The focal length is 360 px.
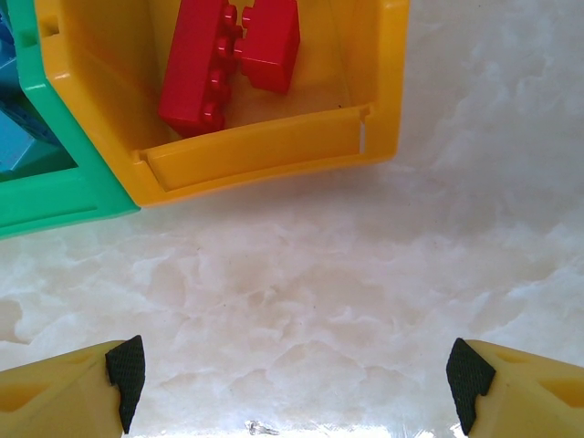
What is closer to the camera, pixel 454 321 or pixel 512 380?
pixel 512 380

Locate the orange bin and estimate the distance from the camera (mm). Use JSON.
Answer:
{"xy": [264, 150], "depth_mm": 149}

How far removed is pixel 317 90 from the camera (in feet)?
0.625

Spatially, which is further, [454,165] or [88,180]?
[454,165]

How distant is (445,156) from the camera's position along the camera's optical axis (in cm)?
18.5

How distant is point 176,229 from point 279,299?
6.8 centimetres

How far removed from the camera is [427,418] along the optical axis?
0.179 metres

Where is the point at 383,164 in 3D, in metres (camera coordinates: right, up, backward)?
(0.048, 0.030, -0.187)

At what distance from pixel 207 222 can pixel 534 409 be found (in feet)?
0.533

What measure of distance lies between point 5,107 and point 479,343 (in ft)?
0.777

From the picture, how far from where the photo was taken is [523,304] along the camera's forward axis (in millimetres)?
178

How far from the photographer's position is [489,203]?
7.15 inches

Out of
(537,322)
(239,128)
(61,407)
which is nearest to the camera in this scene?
(61,407)

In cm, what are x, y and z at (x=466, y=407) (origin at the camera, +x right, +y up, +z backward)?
(4.2, -4.4, -8.5)

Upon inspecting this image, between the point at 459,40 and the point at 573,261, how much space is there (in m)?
0.127

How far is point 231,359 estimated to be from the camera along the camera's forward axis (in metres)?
0.189

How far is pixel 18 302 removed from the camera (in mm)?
202

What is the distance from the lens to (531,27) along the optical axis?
184 mm
